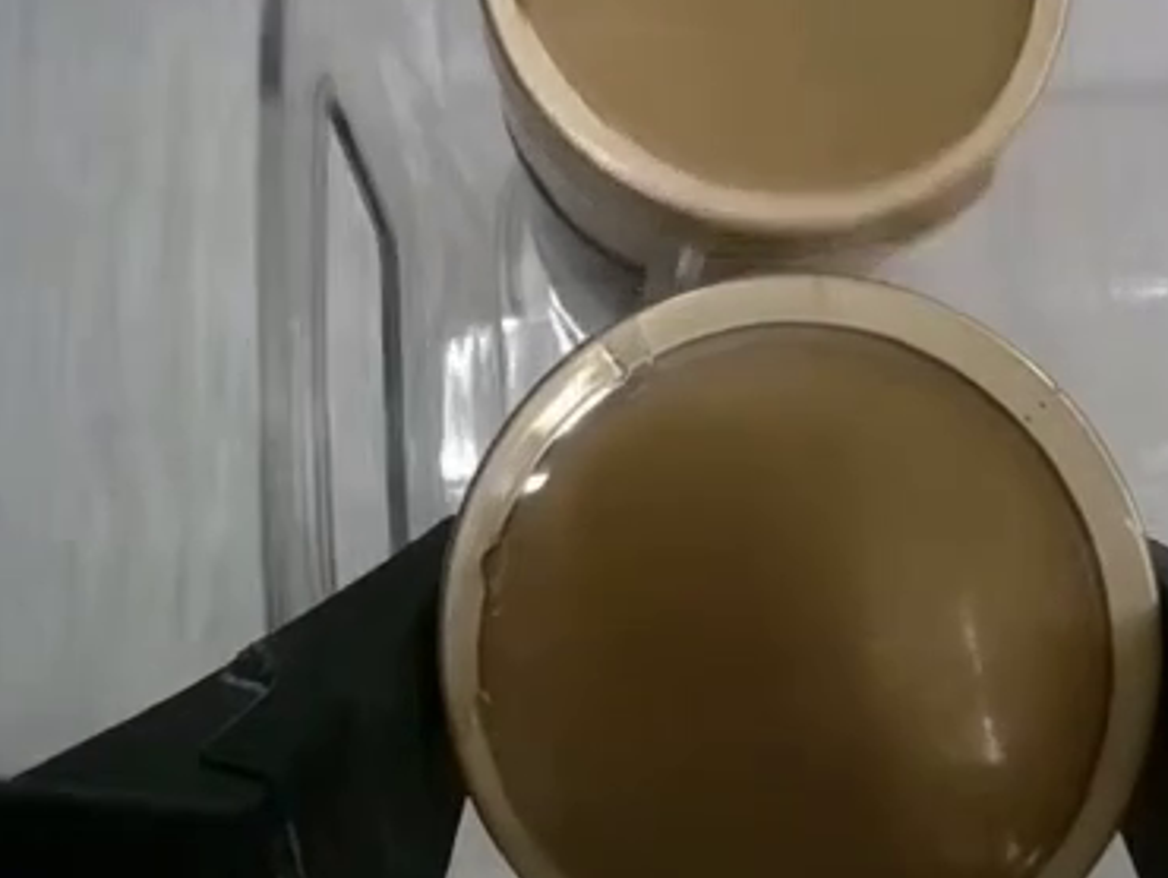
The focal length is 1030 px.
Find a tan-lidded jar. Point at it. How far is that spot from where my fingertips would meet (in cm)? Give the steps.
Where the fingertips would meet: pixel (797, 576), depth ≈ 10.9 cm
Tan-lidded jar: pixel (806, 611), depth ≈ 8.3 cm
Forward = object depth − fingertip depth = 8.3 − 10.9 = -2.6 cm
Right of the fingertips ≈ -0.2 cm
Down from the fingertips ≈ -0.1 cm
Straight-line distance = √(forward² + right² + down²) = √((-2.6)² + (-0.2)² + (-0.1)²) = 2.6 cm
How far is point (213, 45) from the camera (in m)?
0.213
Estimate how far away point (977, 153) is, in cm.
9.8
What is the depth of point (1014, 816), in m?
0.082
